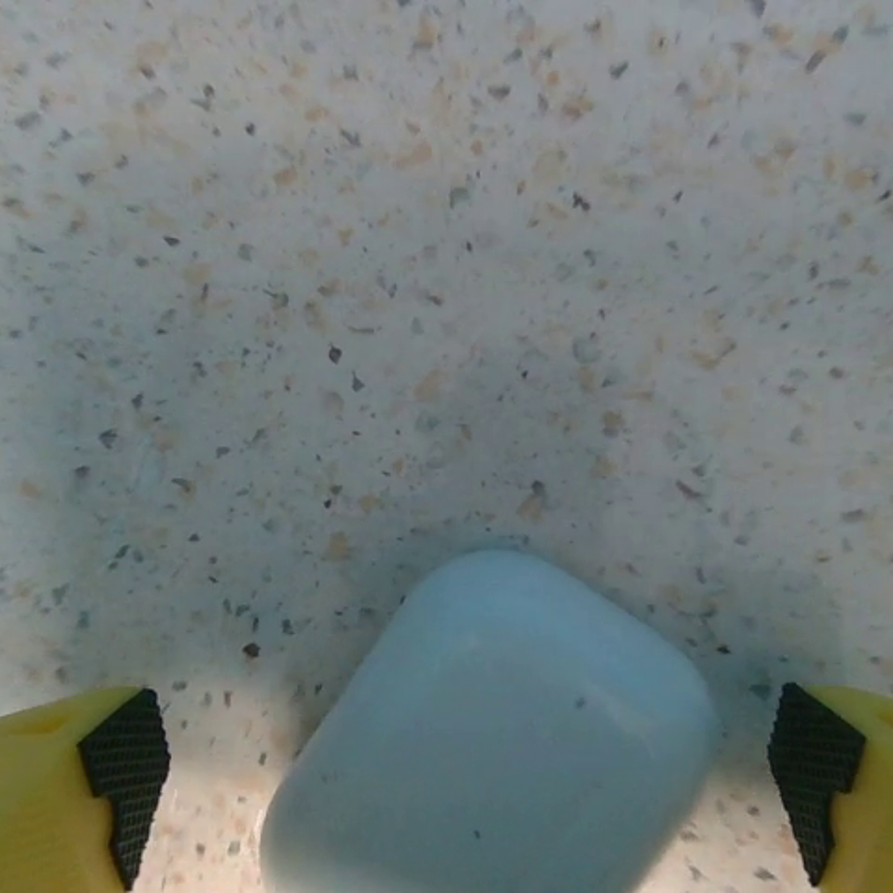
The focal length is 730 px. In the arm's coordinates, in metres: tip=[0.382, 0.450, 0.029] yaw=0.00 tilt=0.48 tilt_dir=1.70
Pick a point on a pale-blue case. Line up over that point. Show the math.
Pale-blue case: at (492, 717)
Where the gripper would land: (467, 724)
Error right in the image ~ 0.003 m
Error up in the image ~ 0.004 m
Image right, in the arm's axes = (cos(yaw), sin(yaw)) = (cos(0.00), sin(0.00)) = (1.000, 0.000)
Image up, in the arm's axes = (-sin(yaw), cos(yaw)) = (0.000, 1.000)
Move = error right * image right + error up * image up = 0.003 * (1.000, 0.000) + 0.004 * (0.000, 1.000) = (0.003, 0.004) m
Target = tip + move = (0.382, 0.450) + (0.003, 0.004) = (0.385, 0.454) m
Length of the move = sqrt(0.003**2 + 0.004**2) = 0.005 m
Lined up before moving (within 0.02 m)? 0.005 < 0.02, so yes
